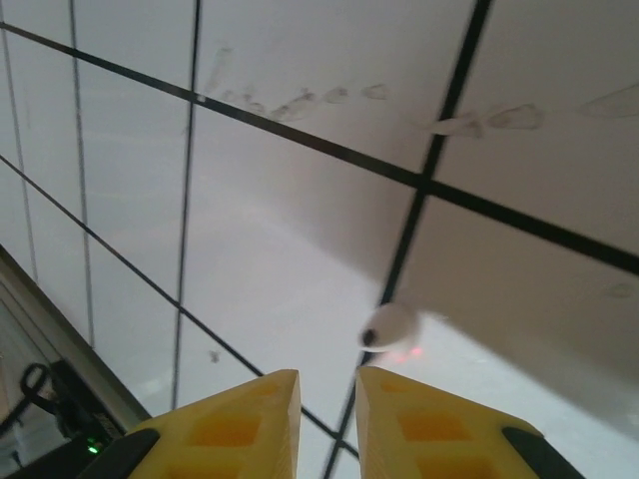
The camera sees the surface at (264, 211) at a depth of 14 centimeters.
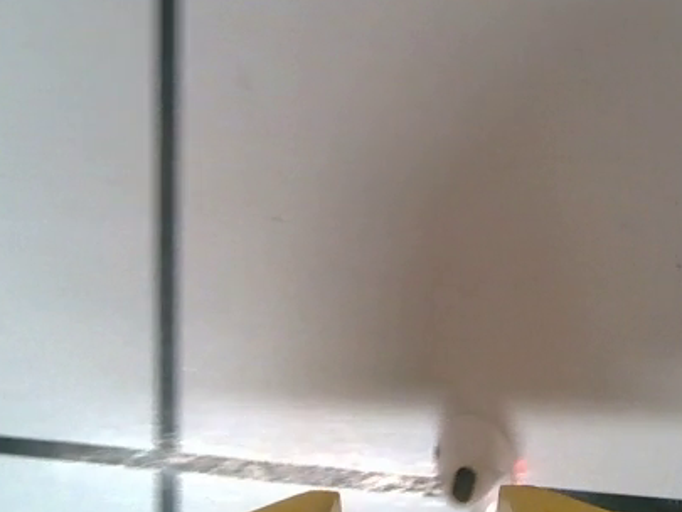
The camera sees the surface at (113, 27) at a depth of 11 centimeters.
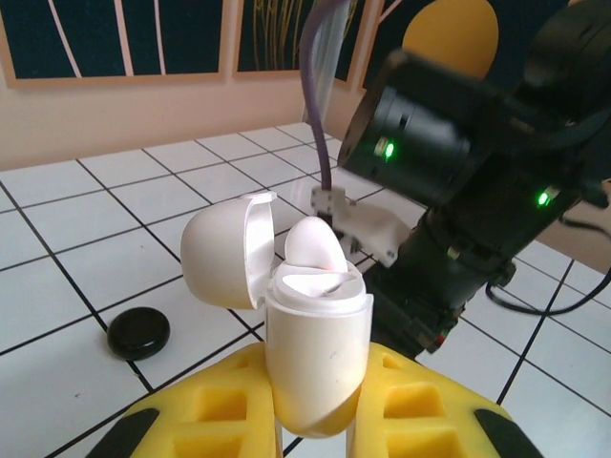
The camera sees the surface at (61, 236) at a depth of 41 centimeters.
